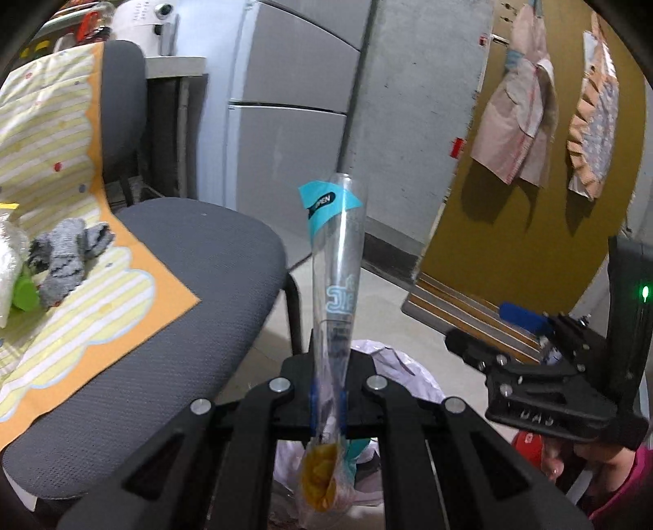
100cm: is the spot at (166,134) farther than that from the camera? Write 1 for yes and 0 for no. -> 0
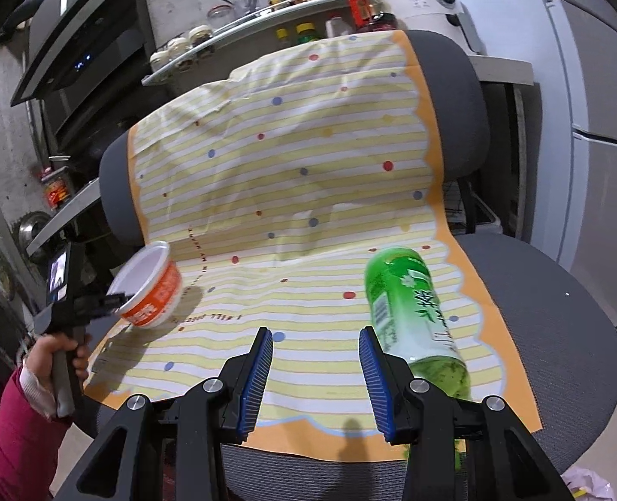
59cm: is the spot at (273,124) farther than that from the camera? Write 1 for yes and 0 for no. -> 0
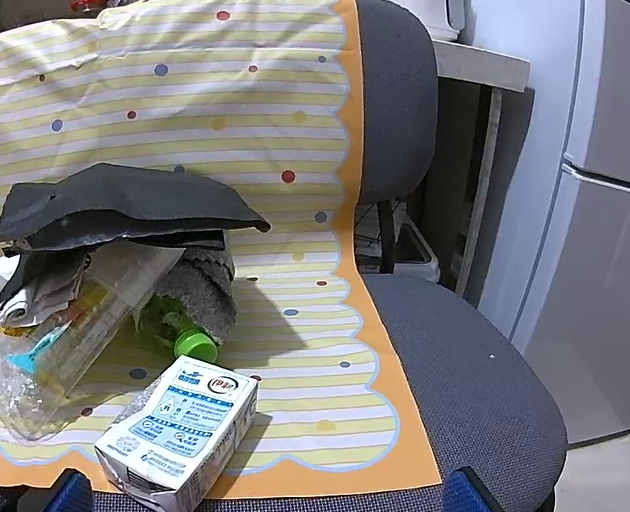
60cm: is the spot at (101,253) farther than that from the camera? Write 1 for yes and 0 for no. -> 0
